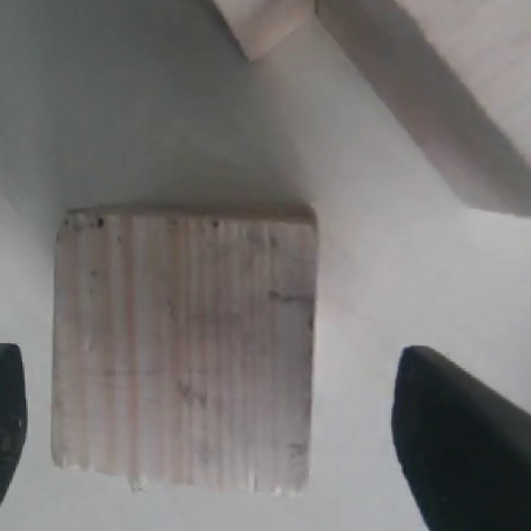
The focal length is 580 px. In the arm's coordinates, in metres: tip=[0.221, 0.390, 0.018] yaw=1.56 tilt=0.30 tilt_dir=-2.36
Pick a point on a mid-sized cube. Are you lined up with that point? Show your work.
Mid-sized cube: pixel (185, 349)
Spot straight below the gripper: (206, 379)
Offset right in the picture ~ -0.001 m
Offset up in the picture ~ 0.011 m
Picture right, in the arm's axes = (cos(yaw), sin(yaw)) = (cos(1.56), sin(1.56)) = (0.011, 1.000)
Picture up, in the arm's axes = (-sin(yaw), cos(yaw)) = (-1.000, 0.011)
Move = offset right * picture right + offset up * picture up = -0.001 * (0.011, 1.000) + 0.011 * (-1.000, 0.011) = (-0.011, -0.001) m
Goal = tip + move = (0.221, 0.390) + (-0.011, -0.001) = (0.210, 0.389) m
Distance to move = sqrt((-0.011)**2 + (-0.001)**2) = 0.011 m
Lined up (within 0.02 m)? 0.011 < 0.02, so yes
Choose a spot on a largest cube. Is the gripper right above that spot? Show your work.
Largest cube: pixel (469, 72)
Spot straight below the gripper: (206, 379)
Offset right in the picture ~ 0.041 m
Offset up in the picture ~ 0.059 m
Picture right, in the arm's axes = (cos(yaw), sin(yaw)) = (cos(1.56), sin(1.56)) = (0.011, 1.000)
Picture up, in the arm's axes = (-sin(yaw), cos(yaw)) = (-1.000, 0.011)
Move = offset right * picture right + offset up * picture up = 0.041 * (0.011, 1.000) + 0.059 * (-1.000, 0.011) = (-0.059, 0.042) m
Goal = tip + move = (0.221, 0.390) + (-0.059, 0.042) = (0.162, 0.432) m
Distance to move = sqrt((-0.059)**2 + 0.042**2) = 0.072 m
Lined up (within 0.02 m)? 0.072 >= 0.02, so no
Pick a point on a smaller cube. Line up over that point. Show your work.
Smaller cube: pixel (259, 2)
Spot straight below the gripper: (206, 379)
Offset right in the picture ~ 0.008 m
Offset up in the picture ~ 0.074 m
Picture right, in the arm's axes = (cos(yaw), sin(yaw)) = (cos(1.56), sin(1.56)) = (0.011, 1.000)
Picture up, in the arm's axes = (-sin(yaw), cos(yaw)) = (-1.000, 0.011)
Move = offset right * picture right + offset up * picture up = 0.008 * (0.011, 1.000) + 0.074 * (-1.000, 0.011) = (-0.074, 0.009) m
Goal = tip + move = (0.221, 0.390) + (-0.074, 0.009) = (0.147, 0.399) m
Distance to move = sqrt((-0.074)**2 + 0.009**2) = 0.075 m
Lined up before moving (within 0.02 m)? 0.075 >= 0.02, so no
